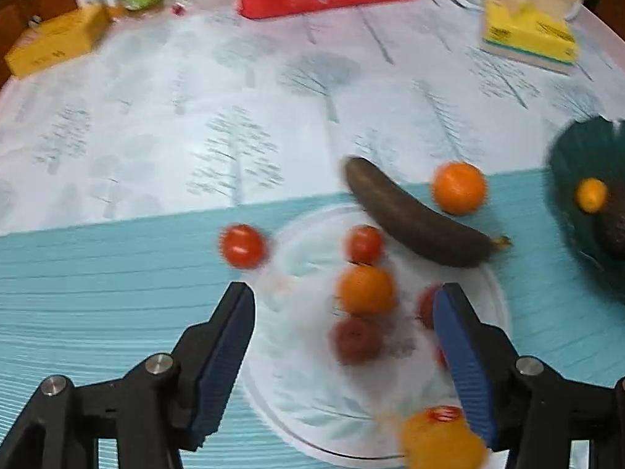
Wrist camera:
If one person said the dark red fruit seen at (355, 339) is left of the tomato seen at (243, 245) and another said the tomato seen at (243, 245) is left of the dark red fruit seen at (355, 339), which claim would be wrong, the first claim or the second claim? The first claim.
After rotating the frame by 180°, which direction from the blackened banana seen at (418, 222), right or left, would you look to find the small orange fruit seen at (590, 195)? Left.
If the yellow-orange fruit seen at (442, 446) and the tomato seen at (243, 245) traded places in a tray, with the yellow-orange fruit seen at (442, 446) moving to where the tomato seen at (243, 245) is, which way in the image would the yellow-orange fruit seen at (442, 446) move, right or left? Left.
If the image is turned a quarter turn clockwise, does the small orange fruit seen at (590, 195) end up lower or higher than the blackened banana seen at (418, 222)? Lower.
If you swept your gaze across the photo from one side edge to the other, which edge, right or left, should you start from to reach the yellow-orange fruit seen at (442, 446) as early as possible? Right.
Comparing closeness to the camera, which of these claims is accurate: the tomato seen at (243, 245) is nearer or the yellow-orange fruit seen at (442, 446) is nearer? The yellow-orange fruit is nearer.
